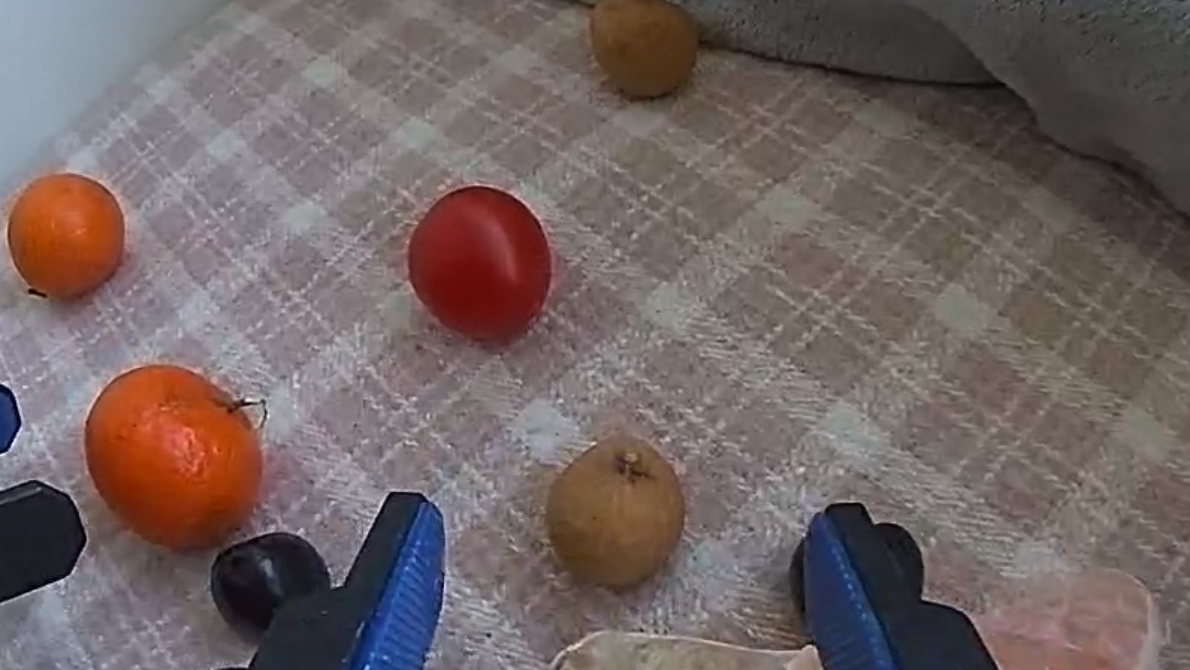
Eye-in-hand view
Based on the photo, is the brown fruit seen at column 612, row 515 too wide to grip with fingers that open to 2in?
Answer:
No
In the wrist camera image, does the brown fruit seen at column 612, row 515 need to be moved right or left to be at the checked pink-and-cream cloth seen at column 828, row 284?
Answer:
right
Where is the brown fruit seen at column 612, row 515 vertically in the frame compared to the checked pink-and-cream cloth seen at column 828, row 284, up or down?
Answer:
down
